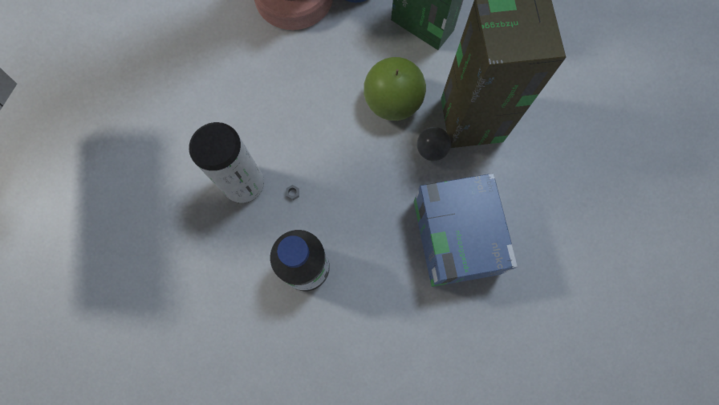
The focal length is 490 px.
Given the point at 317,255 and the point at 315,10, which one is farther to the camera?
the point at 315,10

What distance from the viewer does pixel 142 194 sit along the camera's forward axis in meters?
0.625

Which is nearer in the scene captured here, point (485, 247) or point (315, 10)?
point (485, 247)

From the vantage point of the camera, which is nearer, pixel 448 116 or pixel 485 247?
pixel 485 247

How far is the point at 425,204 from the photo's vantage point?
547 mm

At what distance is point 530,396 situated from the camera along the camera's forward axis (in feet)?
1.841

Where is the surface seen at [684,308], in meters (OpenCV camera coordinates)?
(0.388, 0.126, 0.586)

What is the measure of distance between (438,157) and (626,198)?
24.6cm

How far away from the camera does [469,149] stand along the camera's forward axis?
2.098 ft

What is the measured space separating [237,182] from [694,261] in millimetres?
556

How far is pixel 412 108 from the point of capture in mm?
604

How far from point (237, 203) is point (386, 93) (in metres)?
0.231

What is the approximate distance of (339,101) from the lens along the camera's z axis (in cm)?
65.8

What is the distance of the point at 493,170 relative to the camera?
0.632 metres

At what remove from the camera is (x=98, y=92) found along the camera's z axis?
0.662 metres

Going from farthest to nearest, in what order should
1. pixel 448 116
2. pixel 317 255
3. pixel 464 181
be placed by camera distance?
pixel 448 116 → pixel 464 181 → pixel 317 255

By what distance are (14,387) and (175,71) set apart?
432mm

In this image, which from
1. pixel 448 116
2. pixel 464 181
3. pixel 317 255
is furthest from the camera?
pixel 448 116

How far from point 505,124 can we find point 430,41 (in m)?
0.173

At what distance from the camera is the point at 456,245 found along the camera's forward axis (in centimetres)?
53.5

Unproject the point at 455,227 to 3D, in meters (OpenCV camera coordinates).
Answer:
(0.106, 0.027, 0.540)

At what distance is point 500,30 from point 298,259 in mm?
287

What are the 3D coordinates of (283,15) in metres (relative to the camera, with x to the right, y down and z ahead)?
(-0.101, -0.249, 0.655)
